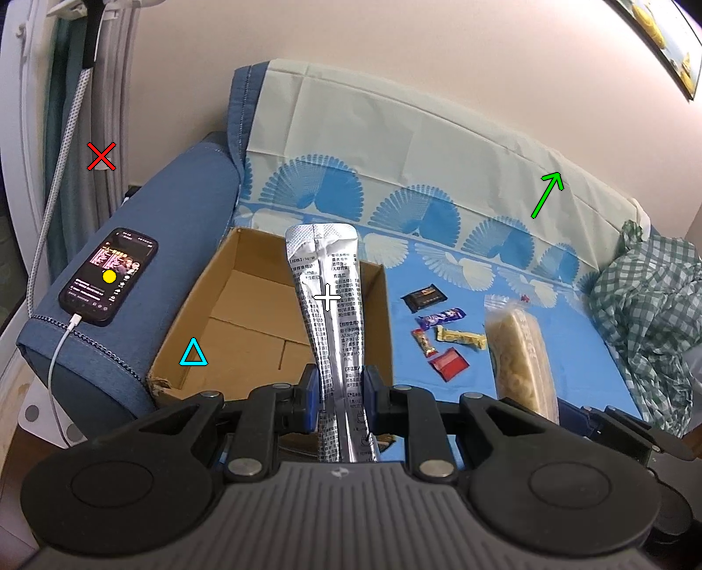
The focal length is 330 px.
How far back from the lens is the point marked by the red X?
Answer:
64.5cm
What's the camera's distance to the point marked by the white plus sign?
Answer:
16.1cm
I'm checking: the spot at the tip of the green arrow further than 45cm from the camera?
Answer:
Yep
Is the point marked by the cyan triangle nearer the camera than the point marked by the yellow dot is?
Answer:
Nope
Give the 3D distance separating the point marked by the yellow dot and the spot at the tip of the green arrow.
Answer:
118.0cm
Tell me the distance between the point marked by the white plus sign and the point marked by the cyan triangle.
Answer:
37.4cm
